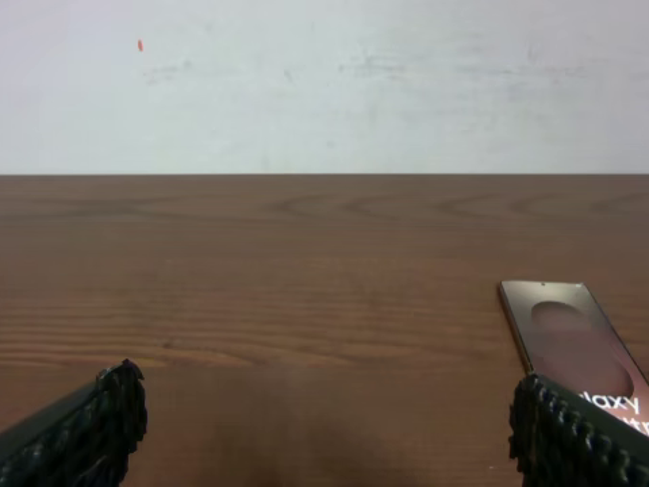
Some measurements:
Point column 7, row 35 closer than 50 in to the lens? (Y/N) Y
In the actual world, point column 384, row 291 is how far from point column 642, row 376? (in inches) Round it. 8 in
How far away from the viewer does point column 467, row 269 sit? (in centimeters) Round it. 41 cm
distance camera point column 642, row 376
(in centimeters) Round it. 30 cm
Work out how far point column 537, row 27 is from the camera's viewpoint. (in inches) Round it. 21 in
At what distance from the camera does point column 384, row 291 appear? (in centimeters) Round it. 38 cm
